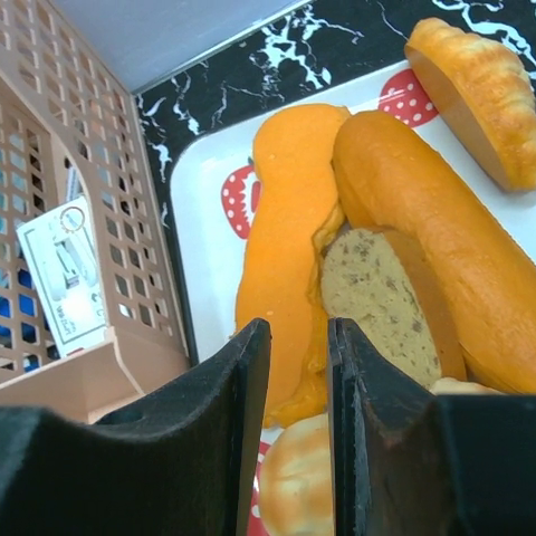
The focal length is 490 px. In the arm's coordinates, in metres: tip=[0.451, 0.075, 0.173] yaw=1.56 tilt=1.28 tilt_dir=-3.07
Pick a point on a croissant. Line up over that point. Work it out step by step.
Croissant: pixel (469, 69)
Spot straight below the gripper: (369, 397)
Error right in the image ≈ 0.076 m
Error up in the image ≈ 0.173 m
Image right, in the arm's axes = (cos(yaw), sin(yaw)) = (cos(1.56), sin(1.56)) = (0.011, 1.000)
Image up, in the arm's axes = (-sin(yaw), cos(yaw)) = (-1.000, 0.011)
Move = error right * image right + error up * image up = 0.076 * (0.011, 1.000) + 0.173 * (-1.000, 0.011) = (-0.172, 0.078) m
Target = tip + move = (0.451, 0.075) + (-0.172, 0.078) = (0.279, 0.153) m
Length of the move = sqrt((-0.172)^2 + 0.078^2) = 0.189 m
Lined up before the move (within 0.02 m)? 0.189 >= 0.02, so no
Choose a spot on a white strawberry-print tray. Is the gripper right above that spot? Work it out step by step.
White strawberry-print tray: pixel (216, 187)
Spot straight below the gripper: (369, 397)
Error right in the image ≈ -0.109 m
Error up in the image ≈ 0.160 m
Image right, in the arm's axes = (cos(yaw), sin(yaw)) = (cos(1.56), sin(1.56)) = (0.011, 1.000)
Image up, in the arm's axes = (-sin(yaw), cos(yaw)) = (-1.000, 0.011)
Move = error right * image right + error up * image up = -0.109 * (0.011, 1.000) + 0.160 * (-1.000, 0.011) = (-0.161, -0.107) m
Target = tip + move = (0.451, 0.075) + (-0.161, -0.107) = (0.290, -0.032) m
Length of the move = sqrt((-0.161)^2 + (-0.107)^2) = 0.193 m
Lined up (within 0.02 m)? 0.193 >= 0.02, so no
